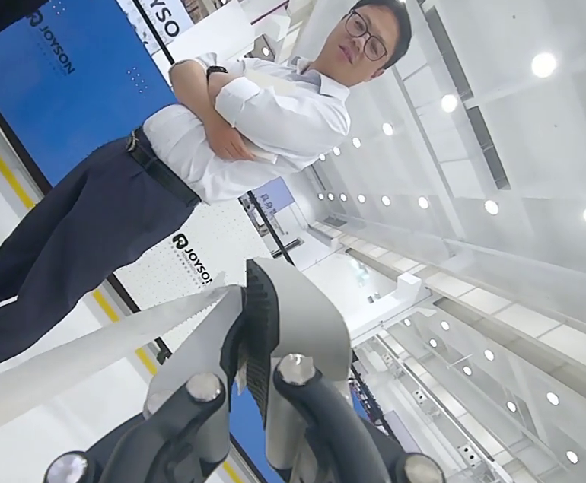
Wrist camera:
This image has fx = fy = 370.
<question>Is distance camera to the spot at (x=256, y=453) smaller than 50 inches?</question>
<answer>no</answer>
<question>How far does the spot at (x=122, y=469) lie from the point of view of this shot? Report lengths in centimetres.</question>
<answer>5.9 centimetres</answer>
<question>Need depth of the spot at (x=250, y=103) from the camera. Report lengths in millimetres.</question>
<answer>785 millimetres</answer>
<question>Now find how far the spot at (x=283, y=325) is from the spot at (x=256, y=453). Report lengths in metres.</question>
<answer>2.908 metres</answer>
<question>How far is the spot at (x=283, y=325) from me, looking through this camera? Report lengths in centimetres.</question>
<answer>9.4 centimetres</answer>
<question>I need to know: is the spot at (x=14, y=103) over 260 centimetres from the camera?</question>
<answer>no</answer>
